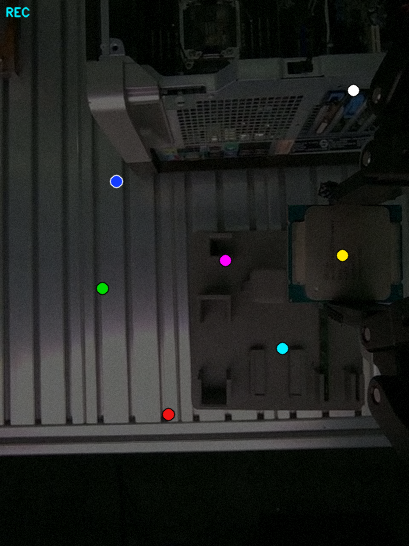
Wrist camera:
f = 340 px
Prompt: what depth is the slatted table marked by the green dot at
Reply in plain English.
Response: Estimated at 42.6 centimetres.

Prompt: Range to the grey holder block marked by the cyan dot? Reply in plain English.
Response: 41.2 centimetres or so.

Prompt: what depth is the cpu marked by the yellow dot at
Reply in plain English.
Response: 15.0 centimetres or so.

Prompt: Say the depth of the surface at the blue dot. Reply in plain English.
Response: I'd estimate 43.1 centimetres.

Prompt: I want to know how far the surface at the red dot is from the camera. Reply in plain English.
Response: Approximately 41.9 centimetres.

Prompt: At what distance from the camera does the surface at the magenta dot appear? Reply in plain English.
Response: It's roughly 38.2 centimetres from the lens.

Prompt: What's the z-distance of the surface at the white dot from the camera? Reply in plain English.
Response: Depth: 27.9 centimetres.

